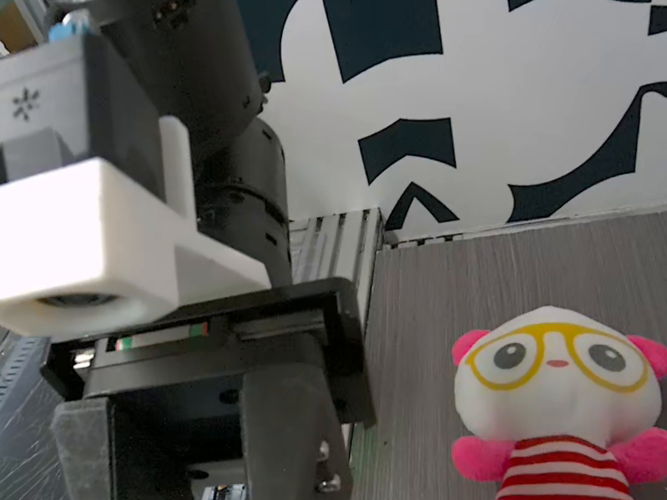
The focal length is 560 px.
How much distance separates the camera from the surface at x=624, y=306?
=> About 53.7 cm
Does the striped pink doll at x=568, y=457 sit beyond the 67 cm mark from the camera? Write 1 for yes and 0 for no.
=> 0
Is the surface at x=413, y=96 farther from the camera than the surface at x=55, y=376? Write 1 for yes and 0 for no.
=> 1
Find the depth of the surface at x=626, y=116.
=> About 63.9 cm
